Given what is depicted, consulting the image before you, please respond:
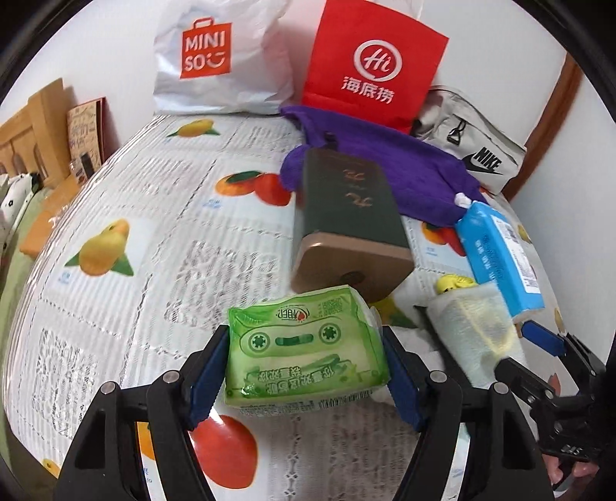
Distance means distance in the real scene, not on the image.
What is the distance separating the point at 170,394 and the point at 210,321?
0.094 meters

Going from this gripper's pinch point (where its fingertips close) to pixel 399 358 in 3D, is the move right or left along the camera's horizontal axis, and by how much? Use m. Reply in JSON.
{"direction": "right", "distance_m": 0.038}

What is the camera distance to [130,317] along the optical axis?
138mm

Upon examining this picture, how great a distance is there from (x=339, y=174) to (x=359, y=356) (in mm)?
142

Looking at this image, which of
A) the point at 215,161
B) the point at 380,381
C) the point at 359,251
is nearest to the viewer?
the point at 380,381

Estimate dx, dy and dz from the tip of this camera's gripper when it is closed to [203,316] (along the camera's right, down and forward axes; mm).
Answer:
(-71, -1, 25)

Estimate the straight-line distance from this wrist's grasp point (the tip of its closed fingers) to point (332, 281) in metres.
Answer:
0.048

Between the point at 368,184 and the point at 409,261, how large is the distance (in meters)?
0.073

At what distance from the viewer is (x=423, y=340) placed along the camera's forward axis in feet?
0.574

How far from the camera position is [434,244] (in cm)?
26.0

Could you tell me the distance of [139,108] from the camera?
404 millimetres

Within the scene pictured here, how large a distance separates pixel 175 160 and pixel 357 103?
33.4 centimetres

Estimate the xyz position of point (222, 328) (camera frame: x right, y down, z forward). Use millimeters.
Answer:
(-40, 29, 107)

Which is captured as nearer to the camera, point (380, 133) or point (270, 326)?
point (270, 326)

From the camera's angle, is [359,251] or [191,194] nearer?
[359,251]

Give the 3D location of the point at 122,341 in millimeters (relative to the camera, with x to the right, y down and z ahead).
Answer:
(-131, 53, 127)

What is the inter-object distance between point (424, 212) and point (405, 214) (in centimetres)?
2.5

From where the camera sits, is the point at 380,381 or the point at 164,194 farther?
the point at 164,194

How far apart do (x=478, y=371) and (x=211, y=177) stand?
317 millimetres

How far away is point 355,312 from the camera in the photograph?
10.9 centimetres

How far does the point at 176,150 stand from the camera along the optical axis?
0.256 meters

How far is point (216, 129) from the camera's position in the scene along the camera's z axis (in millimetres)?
298

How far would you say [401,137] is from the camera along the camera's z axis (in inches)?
14.68

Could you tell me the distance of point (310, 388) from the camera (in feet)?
0.281

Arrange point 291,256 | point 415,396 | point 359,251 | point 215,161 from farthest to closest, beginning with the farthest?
1. point 215,161
2. point 291,256
3. point 359,251
4. point 415,396

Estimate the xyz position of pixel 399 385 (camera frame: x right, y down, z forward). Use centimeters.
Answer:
(3.7, 4.6, 7.9)

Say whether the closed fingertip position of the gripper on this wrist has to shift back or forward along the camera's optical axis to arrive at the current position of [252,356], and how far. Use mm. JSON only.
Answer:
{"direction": "back", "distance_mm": 34}
